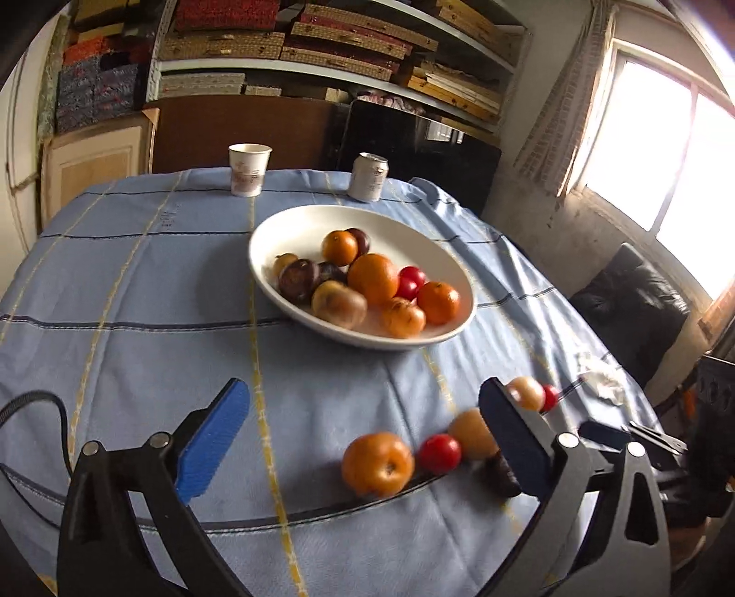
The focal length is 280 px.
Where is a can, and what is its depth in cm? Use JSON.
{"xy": [368, 177], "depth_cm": 49.1}
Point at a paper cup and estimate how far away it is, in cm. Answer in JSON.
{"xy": [248, 158], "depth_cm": 38.5}
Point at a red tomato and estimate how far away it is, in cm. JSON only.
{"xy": [440, 454], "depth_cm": 16.7}
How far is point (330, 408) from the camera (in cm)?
19.8
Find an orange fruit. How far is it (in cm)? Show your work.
Location: (373, 274)
Edges: (356, 260), (393, 295)
Span in the image = sqrt((393 - 356)^2 + (295 - 260)^2) = 51 px
Real span ≈ 4.7 cm
Depth = focal length * real span / span in the image = 280 * 4.7 / 51 = 25.8 cm
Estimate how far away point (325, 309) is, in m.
0.22
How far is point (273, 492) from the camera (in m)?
0.14
